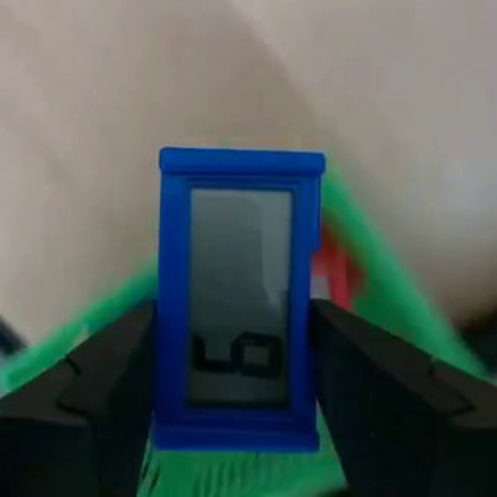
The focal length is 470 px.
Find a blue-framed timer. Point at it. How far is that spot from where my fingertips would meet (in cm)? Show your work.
Where the fingertips would meet: pixel (233, 315), depth ~ 10.9 cm
Blue-framed timer: pixel (239, 194), depth ~ 9.8 cm
Ahead = object depth - fingertip depth = 9.8 - 10.9 = -1.1 cm
Right of the fingertips ~ 0.0 cm
Down from the fingertips ~ -2.7 cm
Distance = sqrt(ahead**2 + right**2 + down**2) = sqrt((-1.1)**2 + 0.0**2 + (-2.7)**2) = 2.9 cm
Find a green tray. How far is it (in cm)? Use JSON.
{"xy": [314, 474], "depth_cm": 19.7}
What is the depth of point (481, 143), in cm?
18.3
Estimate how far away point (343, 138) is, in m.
0.191
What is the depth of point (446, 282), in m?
0.206
